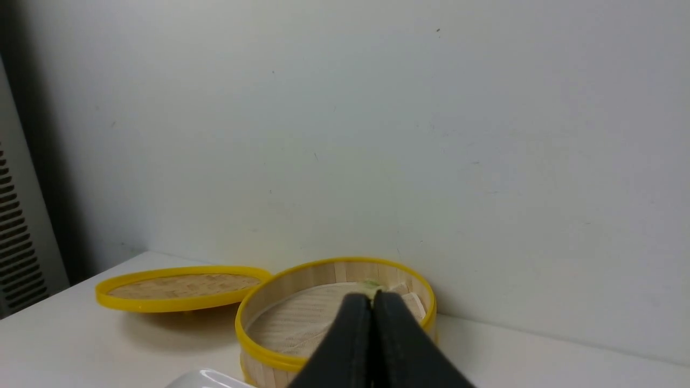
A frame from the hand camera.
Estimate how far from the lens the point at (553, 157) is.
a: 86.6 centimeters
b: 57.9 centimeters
b: 57.9 centimeters
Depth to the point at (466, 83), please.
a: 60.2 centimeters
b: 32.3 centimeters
a: 60.2 centimeters
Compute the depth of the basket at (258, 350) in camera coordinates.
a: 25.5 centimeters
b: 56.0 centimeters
b: 56.0 centimeters
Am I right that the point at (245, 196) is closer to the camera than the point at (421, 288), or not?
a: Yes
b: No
b: No
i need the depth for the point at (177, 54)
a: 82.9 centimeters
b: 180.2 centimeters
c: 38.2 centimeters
a: 82.9 centimeters
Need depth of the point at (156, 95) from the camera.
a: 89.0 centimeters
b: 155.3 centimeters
a: 89.0 centimeters
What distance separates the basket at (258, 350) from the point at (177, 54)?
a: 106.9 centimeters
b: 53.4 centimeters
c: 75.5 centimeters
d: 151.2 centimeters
b: 53.4 centimeters
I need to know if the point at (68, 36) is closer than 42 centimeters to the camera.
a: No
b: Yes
a: No
